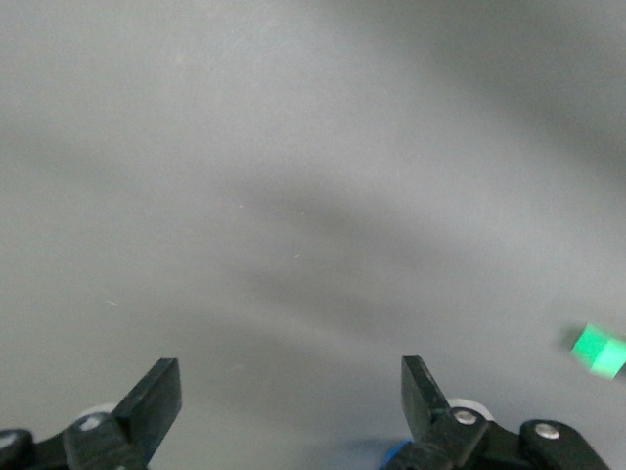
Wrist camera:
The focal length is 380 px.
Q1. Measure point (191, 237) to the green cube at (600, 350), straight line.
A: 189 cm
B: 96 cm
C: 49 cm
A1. C

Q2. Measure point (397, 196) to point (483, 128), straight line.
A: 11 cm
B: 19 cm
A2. A

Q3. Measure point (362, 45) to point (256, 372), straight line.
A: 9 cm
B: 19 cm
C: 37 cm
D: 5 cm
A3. C

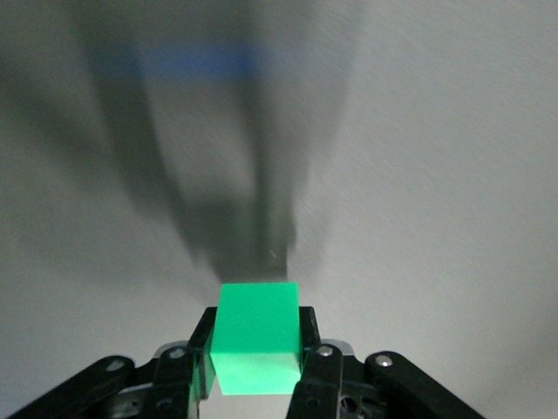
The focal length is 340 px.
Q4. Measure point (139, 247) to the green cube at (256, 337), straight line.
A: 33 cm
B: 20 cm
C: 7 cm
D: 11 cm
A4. C

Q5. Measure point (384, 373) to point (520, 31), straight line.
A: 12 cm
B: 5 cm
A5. A

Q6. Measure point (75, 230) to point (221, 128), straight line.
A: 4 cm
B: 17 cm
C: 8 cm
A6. C

